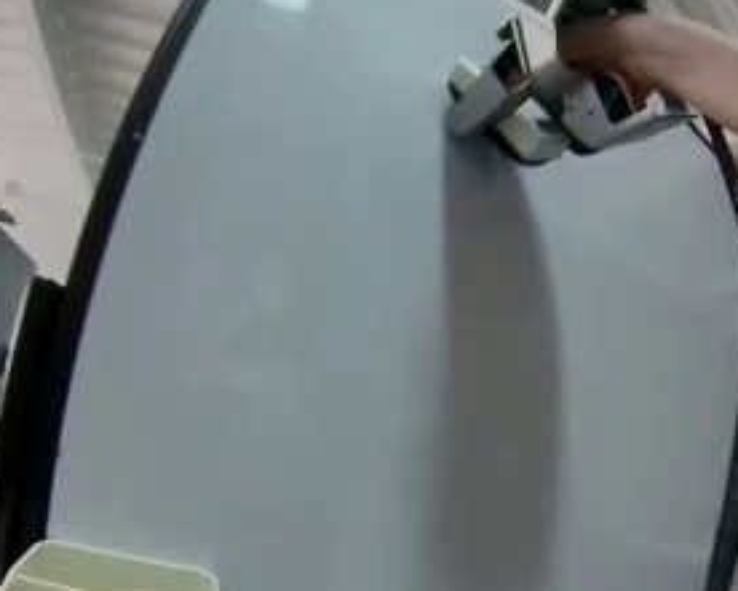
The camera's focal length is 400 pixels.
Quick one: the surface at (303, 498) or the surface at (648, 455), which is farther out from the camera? The surface at (648, 455).
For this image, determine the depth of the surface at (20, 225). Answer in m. Roughly 2.240 m.
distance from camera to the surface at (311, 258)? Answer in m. Roughly 0.294 m.
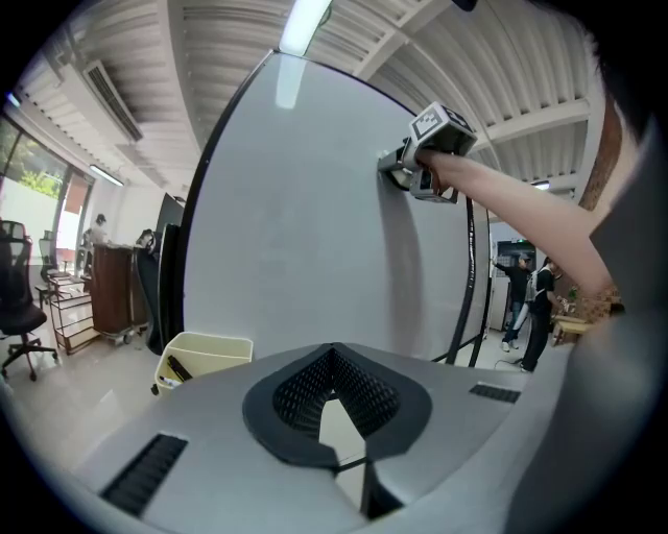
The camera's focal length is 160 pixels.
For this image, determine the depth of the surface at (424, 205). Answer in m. Roughly 0.386 m.
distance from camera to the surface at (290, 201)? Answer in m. Roughly 0.254 m.
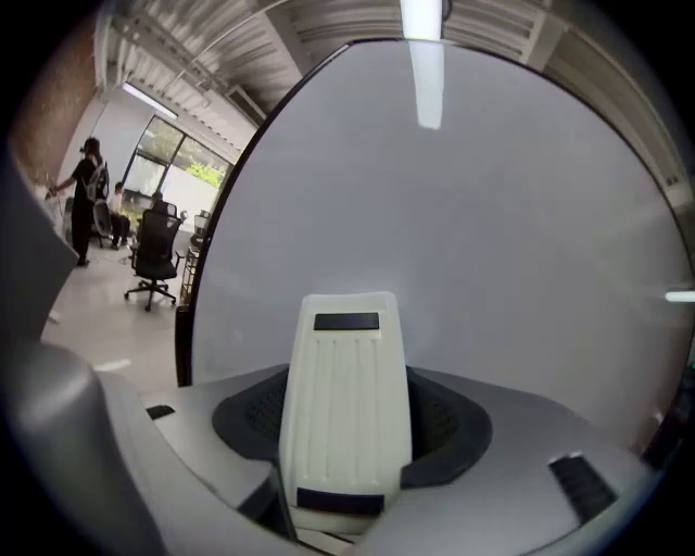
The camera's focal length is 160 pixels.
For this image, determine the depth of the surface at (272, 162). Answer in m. Roughly 0.139 m.
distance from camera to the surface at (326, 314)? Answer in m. Roughly 0.086 m.
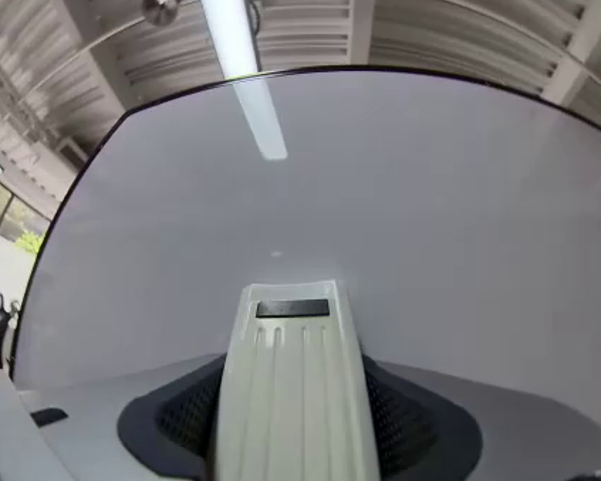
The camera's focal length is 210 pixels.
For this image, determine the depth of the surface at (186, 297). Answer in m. Roughly 0.120 m.
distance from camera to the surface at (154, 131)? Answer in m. Roughly 0.238 m.
